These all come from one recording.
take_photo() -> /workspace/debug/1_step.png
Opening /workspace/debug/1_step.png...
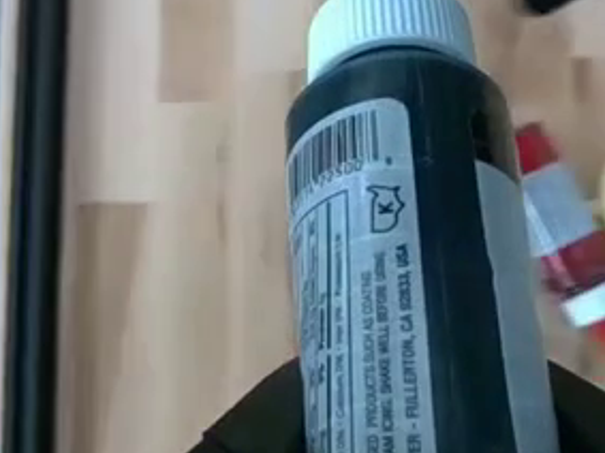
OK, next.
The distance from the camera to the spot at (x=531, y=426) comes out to 3 inches.
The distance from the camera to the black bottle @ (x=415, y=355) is 3 inches.
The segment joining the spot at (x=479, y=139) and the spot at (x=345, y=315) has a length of 1 inch.
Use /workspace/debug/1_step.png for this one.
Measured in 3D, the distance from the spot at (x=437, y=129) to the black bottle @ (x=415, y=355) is 1 inch.
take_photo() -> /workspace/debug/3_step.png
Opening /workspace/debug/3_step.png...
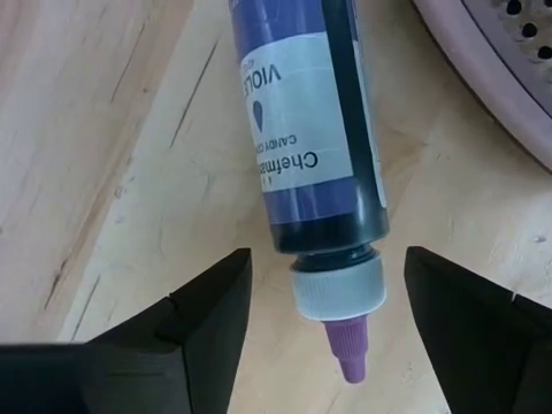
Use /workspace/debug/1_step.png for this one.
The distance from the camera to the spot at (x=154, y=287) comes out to 15 inches.
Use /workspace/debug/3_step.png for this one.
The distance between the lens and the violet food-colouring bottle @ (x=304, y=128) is 4 inches.
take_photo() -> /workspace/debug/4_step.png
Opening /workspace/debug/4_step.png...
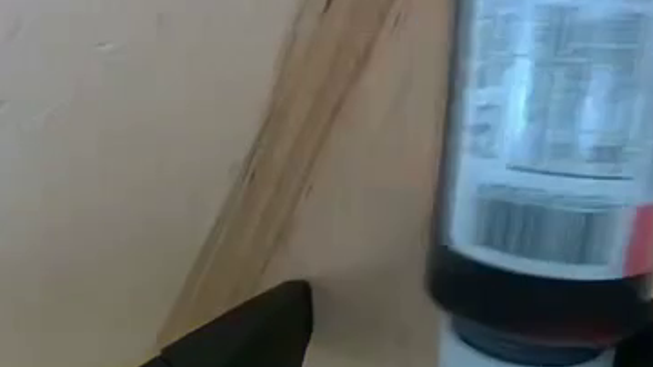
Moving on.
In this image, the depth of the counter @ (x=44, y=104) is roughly 3 inches.
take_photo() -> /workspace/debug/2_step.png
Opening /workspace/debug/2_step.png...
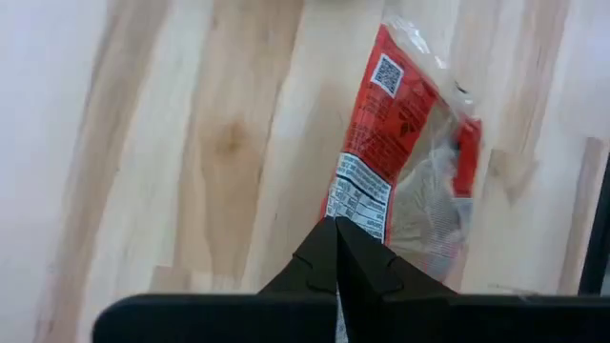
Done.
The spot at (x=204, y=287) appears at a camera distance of 6 inches.
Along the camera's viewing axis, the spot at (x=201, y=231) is 6 inches out.
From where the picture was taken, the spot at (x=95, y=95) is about 5 inches away.
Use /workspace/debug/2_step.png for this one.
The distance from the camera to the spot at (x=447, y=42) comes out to 7 inches.
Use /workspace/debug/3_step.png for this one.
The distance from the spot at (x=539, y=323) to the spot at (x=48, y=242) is 5 inches.
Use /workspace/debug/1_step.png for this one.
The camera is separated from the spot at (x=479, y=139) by 3 inches.
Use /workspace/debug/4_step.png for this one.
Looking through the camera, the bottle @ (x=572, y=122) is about 3 inches away.
